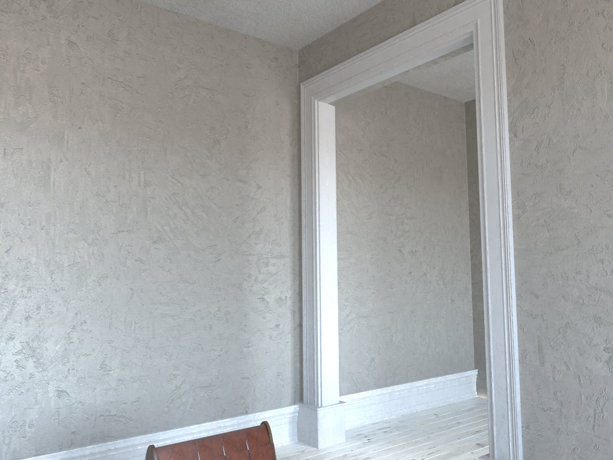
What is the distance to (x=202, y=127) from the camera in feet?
13.2

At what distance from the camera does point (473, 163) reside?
5.98 m

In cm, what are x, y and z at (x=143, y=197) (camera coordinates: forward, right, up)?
(369, -129, 23)

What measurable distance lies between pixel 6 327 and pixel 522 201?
305 centimetres

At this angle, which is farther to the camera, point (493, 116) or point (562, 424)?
point (493, 116)

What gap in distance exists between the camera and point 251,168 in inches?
168

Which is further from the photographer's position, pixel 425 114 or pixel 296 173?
pixel 425 114

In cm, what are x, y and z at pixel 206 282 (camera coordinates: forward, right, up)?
(394, -91, -39)

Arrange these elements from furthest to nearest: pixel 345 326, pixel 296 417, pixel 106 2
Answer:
1. pixel 345 326
2. pixel 296 417
3. pixel 106 2

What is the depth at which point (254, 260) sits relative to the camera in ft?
13.8

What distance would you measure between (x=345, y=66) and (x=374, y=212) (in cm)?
151

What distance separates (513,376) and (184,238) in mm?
2391

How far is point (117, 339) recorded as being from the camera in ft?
11.5

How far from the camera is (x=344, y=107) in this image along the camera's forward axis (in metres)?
4.94

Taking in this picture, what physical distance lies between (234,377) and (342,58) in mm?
2596

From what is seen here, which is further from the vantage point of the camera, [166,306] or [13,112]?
[166,306]

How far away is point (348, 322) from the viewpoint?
15.6ft

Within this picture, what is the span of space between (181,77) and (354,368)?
284 cm

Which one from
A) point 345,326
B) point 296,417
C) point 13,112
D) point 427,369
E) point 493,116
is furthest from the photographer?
point 427,369

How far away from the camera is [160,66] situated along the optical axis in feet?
12.6

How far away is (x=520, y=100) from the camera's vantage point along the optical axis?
2.92 meters

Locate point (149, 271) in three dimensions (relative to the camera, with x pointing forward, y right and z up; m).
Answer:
(3.68, -1.25, -0.29)

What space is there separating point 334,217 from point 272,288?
0.77m
